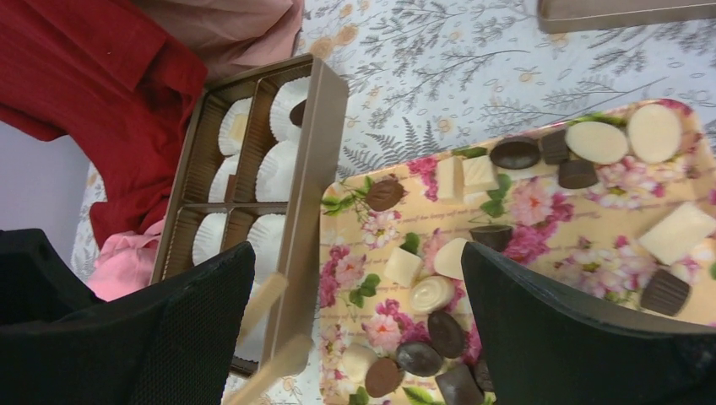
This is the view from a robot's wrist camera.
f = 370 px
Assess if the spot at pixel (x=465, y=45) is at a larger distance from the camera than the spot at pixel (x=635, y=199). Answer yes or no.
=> Yes.
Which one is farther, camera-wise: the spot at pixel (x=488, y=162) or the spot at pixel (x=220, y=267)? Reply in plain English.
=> Of the pair the spot at pixel (x=488, y=162) and the spot at pixel (x=220, y=267), the one farther out is the spot at pixel (x=488, y=162).
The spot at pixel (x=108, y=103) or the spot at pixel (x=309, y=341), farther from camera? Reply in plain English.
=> From the camera's viewpoint, the farther of the spot at pixel (x=108, y=103) and the spot at pixel (x=309, y=341) is the spot at pixel (x=108, y=103).
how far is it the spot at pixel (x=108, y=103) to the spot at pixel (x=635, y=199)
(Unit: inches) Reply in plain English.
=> The spot at pixel (x=108, y=103) and the spot at pixel (x=635, y=199) are 23.2in apart.
